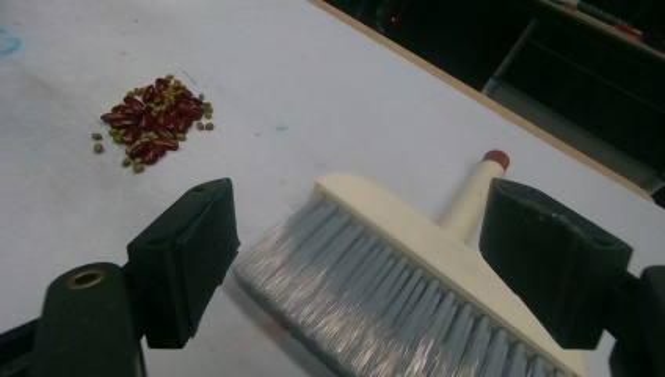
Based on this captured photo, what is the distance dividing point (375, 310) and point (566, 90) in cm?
167.4

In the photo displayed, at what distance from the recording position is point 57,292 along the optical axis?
0.188ft

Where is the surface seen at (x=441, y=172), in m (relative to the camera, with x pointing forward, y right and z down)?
(0.284, 0.091, -0.013)

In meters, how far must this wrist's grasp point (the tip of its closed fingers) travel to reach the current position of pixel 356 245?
0.071

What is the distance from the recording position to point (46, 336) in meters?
0.049

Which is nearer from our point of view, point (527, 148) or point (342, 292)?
point (342, 292)

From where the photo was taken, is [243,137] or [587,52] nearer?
[243,137]

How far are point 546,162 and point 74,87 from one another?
0.422m

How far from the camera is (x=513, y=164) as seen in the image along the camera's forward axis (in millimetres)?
334

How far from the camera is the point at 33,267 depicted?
138 mm

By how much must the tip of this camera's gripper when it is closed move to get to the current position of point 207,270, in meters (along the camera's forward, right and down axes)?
(-0.035, -0.037, 0.012)

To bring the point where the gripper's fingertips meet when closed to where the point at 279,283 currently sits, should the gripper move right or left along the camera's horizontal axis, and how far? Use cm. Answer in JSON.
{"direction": "left", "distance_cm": 3.3}

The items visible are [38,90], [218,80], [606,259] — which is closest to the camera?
[606,259]

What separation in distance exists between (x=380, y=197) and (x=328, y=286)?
6.5cm

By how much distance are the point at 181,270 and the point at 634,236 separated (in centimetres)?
39.1

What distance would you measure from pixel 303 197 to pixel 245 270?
0.070 metres

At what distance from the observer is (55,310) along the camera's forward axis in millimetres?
53

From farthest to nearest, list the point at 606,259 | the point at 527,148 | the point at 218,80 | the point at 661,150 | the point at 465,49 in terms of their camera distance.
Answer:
the point at 465,49, the point at 661,150, the point at 527,148, the point at 218,80, the point at 606,259

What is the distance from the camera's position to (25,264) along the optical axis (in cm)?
13.8

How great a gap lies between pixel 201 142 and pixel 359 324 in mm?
149

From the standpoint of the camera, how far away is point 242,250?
0.570 ft

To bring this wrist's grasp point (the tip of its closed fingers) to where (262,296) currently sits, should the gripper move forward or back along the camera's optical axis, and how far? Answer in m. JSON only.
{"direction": "forward", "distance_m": 0.040}

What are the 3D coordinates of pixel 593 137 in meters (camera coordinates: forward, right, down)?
(1.444, 1.117, -0.217)

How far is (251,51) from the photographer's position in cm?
33.4

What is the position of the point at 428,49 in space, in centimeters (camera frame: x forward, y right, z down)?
(174.5, 49.8, -71.2)

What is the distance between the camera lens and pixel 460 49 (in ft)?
5.381
